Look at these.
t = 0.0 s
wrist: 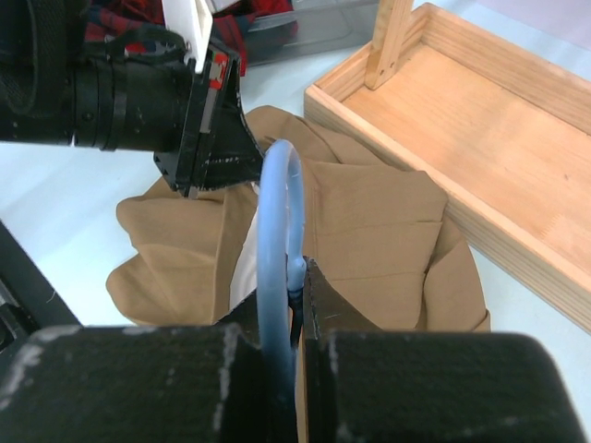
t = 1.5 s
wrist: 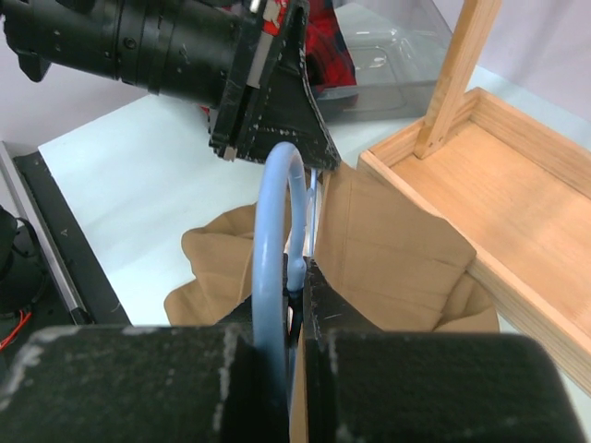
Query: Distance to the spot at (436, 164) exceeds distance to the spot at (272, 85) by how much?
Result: 11.5 in.
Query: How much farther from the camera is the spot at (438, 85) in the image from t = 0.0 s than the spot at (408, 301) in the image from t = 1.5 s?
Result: 5.0 in.
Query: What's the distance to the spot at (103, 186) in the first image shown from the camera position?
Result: 16.9 in.
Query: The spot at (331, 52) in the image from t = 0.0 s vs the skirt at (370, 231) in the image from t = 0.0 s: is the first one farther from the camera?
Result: Yes.
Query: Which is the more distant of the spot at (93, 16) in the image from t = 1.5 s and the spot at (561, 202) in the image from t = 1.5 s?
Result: The spot at (561, 202) in the image from t = 1.5 s.
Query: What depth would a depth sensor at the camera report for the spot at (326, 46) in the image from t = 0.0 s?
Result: 19.9 in.
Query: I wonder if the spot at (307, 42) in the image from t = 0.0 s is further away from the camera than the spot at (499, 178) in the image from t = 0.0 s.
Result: Yes.
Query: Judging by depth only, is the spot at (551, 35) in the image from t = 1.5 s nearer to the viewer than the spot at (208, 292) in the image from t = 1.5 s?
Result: No.
